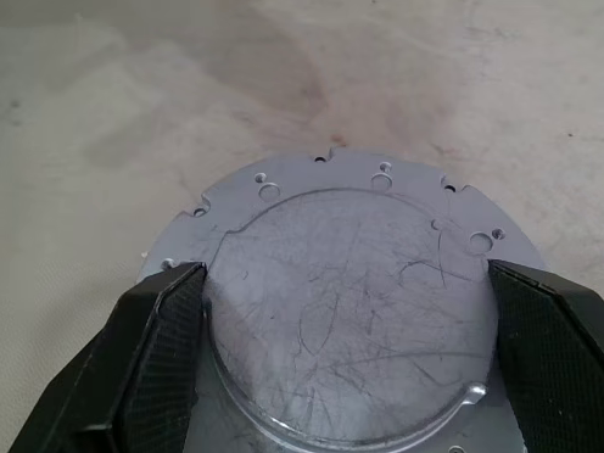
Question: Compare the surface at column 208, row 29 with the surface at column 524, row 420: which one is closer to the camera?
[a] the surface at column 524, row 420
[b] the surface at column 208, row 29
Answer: [a] the surface at column 524, row 420

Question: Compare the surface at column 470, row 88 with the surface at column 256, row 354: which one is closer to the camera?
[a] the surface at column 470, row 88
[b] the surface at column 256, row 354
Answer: [b] the surface at column 256, row 354

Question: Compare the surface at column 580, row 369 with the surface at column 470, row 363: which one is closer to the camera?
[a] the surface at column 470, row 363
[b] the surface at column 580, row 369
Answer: [b] the surface at column 580, row 369

